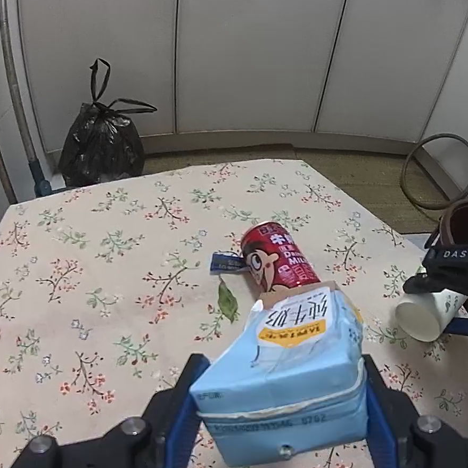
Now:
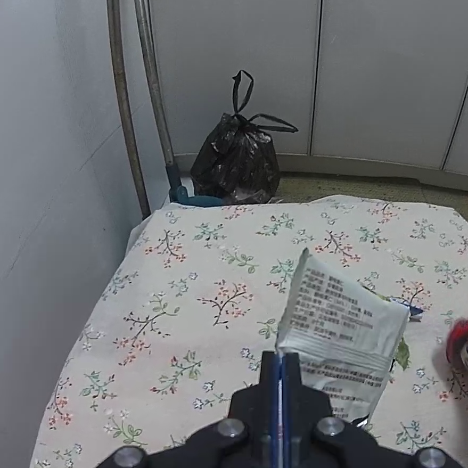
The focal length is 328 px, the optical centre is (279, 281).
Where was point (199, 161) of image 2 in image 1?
[64, 154]
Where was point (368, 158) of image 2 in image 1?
[235, 129]
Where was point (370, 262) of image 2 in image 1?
[200, 221]
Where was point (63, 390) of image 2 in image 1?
out of view
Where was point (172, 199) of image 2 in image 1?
[37, 194]
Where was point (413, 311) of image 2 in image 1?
[242, 262]
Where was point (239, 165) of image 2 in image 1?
[100, 151]
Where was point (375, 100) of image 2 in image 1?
[236, 70]
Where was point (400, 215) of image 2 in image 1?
[239, 173]
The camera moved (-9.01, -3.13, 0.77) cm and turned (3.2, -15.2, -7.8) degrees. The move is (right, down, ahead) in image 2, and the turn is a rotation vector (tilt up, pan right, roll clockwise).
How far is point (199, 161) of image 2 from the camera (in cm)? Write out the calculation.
Same point in image 1: (64, 154)
Lens distortion: too large to triangulate
Estimated depth ≈ 68.4 cm
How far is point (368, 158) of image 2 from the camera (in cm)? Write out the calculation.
Same point in image 1: (235, 129)
Lens distortion: too large to triangulate
Estimated depth ≈ 85.6 cm
